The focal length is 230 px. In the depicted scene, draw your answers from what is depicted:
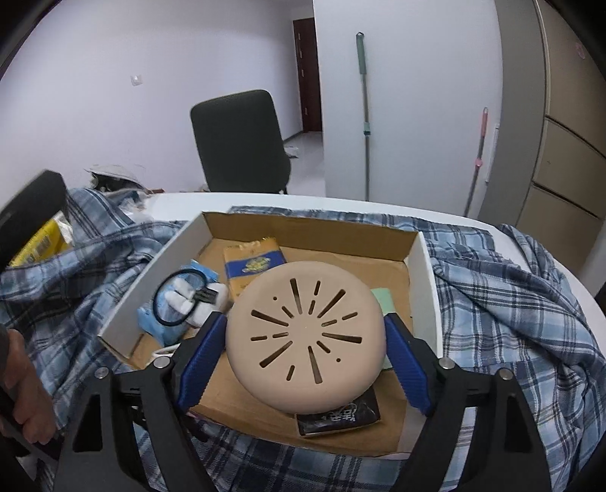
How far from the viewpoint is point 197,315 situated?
151 mm

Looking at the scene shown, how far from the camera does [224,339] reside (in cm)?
10.6

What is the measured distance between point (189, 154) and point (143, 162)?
0.51 m

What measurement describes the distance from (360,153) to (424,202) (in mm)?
460

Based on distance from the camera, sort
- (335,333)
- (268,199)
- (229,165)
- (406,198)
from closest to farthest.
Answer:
(335,333) < (268,199) < (229,165) < (406,198)

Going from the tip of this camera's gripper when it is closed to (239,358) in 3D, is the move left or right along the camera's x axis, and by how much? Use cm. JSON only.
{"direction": "left", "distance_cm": 3.0}

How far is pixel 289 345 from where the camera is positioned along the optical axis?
0.336 feet

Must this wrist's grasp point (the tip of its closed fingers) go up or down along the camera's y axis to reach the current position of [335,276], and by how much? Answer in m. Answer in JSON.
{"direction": "up", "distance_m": 0.024}

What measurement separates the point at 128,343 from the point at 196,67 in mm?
2340

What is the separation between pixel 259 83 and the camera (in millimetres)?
2363

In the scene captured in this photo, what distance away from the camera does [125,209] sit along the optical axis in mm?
291

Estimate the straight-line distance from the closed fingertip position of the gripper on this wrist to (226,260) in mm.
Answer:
110

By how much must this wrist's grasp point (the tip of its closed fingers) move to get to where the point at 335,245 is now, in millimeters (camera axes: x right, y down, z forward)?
(32, -44, 101)

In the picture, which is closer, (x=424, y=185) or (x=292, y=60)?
(x=424, y=185)

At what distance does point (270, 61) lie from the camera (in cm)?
238.1

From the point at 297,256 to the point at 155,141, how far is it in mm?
1855

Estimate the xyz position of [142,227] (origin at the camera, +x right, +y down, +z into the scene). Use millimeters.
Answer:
(-199, -32, 242)

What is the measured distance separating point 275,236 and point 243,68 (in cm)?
282.2

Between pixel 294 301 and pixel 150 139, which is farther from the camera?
pixel 150 139

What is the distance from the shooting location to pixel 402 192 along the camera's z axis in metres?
1.20

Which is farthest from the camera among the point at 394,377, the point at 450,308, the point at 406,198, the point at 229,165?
the point at 406,198

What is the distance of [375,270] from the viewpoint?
0.717 feet

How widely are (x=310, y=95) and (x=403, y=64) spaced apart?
10.102ft

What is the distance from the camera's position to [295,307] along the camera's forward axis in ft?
0.38

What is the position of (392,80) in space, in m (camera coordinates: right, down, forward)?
(0.441, -0.841, 0.836)

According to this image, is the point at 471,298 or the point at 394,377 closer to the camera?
the point at 394,377

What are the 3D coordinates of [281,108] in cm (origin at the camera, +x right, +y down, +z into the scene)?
(-29.6, -216.8, 300.2)
